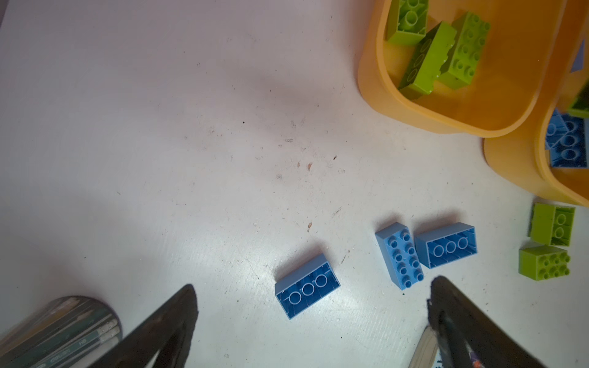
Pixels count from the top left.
Operator: vertically in the picture, does the lime green lego near x=459, y=68 go down or up to reach the blue brick near x=446, y=244?
Robot: down
Operator: Is the blue lego near x=393, y=238 slimmer than 0.02m? Yes or no?
Robot: no
Operator: Picture-wise, does getting the blue lego near x=393, y=238 to the lime green lego near x=459, y=68 require moving it down or up?
Robot: up
